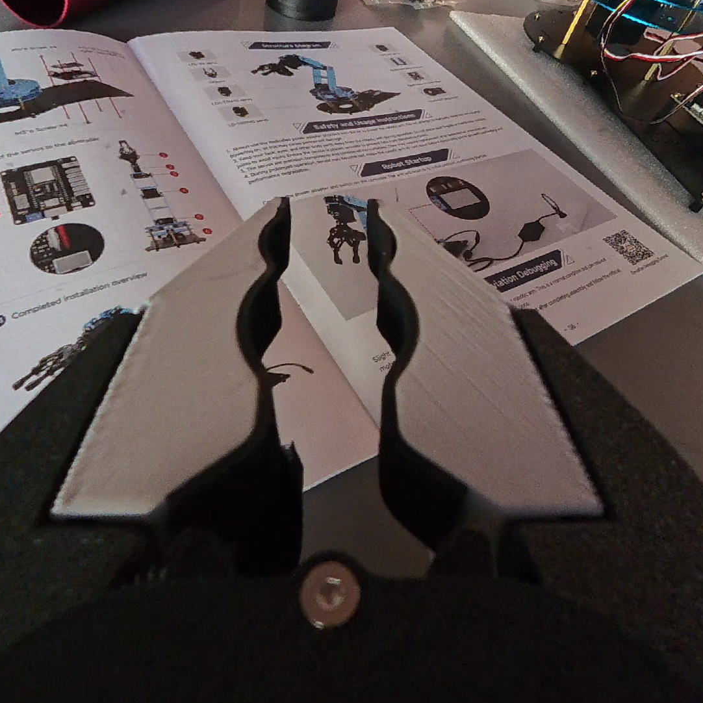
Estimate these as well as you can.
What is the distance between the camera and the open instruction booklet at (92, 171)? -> roughly 20.9 centimetres
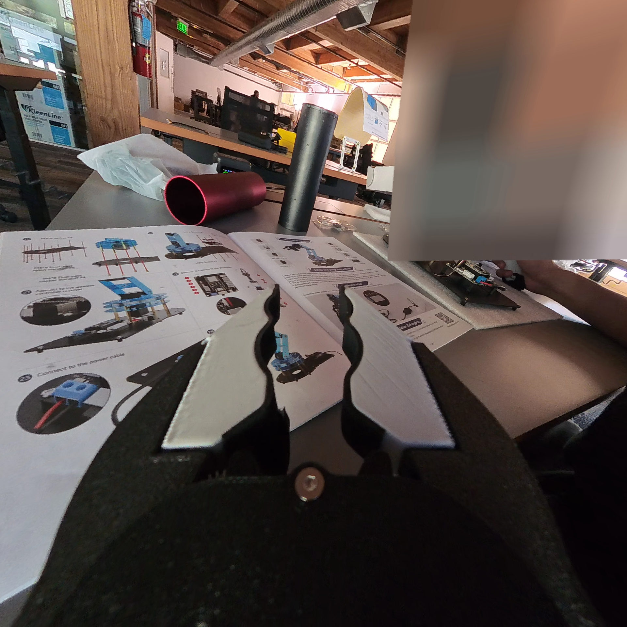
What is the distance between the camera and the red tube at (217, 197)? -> roughly 35.6 centimetres
